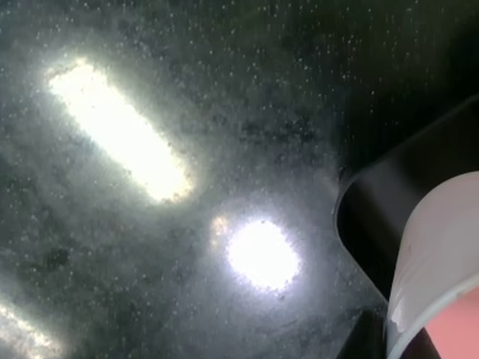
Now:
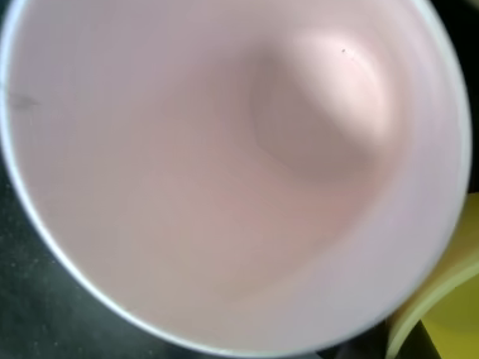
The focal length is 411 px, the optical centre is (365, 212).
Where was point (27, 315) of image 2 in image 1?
[106, 325]
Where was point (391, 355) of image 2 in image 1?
on the gripper
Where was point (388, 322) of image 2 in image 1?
on the gripper
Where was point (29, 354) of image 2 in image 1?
out of view
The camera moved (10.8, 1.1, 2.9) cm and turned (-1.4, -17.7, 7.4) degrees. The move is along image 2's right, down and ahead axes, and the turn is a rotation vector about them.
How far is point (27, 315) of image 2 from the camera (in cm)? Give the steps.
Same point in image 1: (106, 325)
Lens distortion: small
Without the rotation = (106, 325) rotated by (1.4, 17.7, -7.4) degrees = (273, 322)
Disparity in x = 273 - 27 = 246 px
Pixels from centre = 273 - 365 = -92 px
Depth = (focal length * move right - pixels from centre * move ahead) / disparity = (411 * 10.8 - (-92) * 2.9) / 246 = (4438.8 - (-266.8)) / 246 = 4705.6 / 246 = 19.1 cm
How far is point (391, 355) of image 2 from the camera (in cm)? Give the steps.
Same point in image 1: it moves with the camera, so can't triangulate
Estimated depth ~ 7.9 cm
